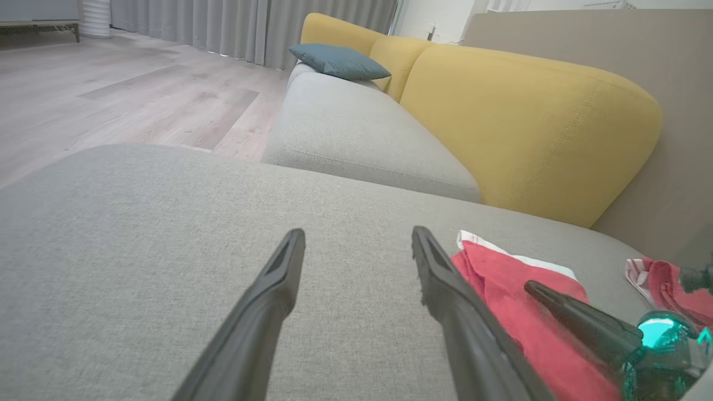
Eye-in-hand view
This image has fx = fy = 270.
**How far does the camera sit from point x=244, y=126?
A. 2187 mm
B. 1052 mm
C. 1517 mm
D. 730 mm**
C

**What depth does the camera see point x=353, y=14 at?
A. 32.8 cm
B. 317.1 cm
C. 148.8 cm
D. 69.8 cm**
B

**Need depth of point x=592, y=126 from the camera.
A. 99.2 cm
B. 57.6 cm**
B

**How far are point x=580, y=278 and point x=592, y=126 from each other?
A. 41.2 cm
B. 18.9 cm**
A

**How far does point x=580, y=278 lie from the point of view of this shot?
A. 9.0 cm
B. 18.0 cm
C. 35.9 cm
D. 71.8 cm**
C

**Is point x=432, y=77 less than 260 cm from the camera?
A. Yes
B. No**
A

